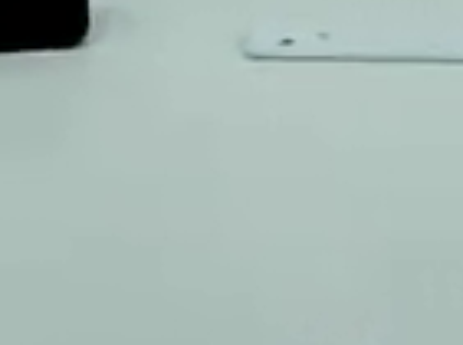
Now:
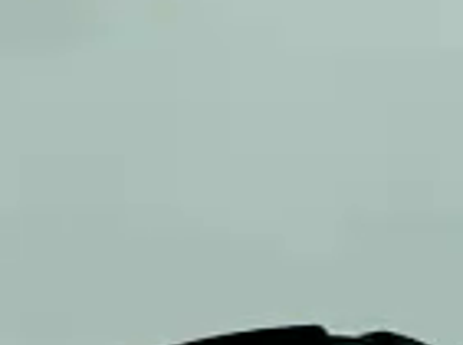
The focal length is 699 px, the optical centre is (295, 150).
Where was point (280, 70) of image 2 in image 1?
[301, 176]
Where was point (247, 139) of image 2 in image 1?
[274, 242]
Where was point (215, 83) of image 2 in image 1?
[239, 191]
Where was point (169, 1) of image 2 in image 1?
[191, 116]
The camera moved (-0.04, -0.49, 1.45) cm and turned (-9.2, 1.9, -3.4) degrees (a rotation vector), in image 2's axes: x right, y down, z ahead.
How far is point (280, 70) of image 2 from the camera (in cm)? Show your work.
Same point in image 1: (301, 176)
Lens distortion: small
Corrected for the turn = (301, 176) rotated by (9.2, -1.9, 3.4) degrees = (280, 63)
Disparity in y = 63 - 70 = -7 px, too small to triangulate
Depth ≈ 30.5 cm
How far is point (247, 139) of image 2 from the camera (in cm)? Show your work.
Same point in image 1: (274, 242)
Lens distortion: small
Corrected for the turn = (274, 242) rotated by (9.2, -1.9, 3.4) degrees = (249, 127)
Disparity in y = 127 - 139 = -12 px
Pixels from centre = 127 - 150 = -23 px
Depth = (focal length * move down - pixels from centre * move ahead) / disparity = (699 * (-0.49) - (-23) * 1.45) / (-12) = (-342.51 - (-33.35)) / (-12) = -309.16 / (-12) = 25.8 cm
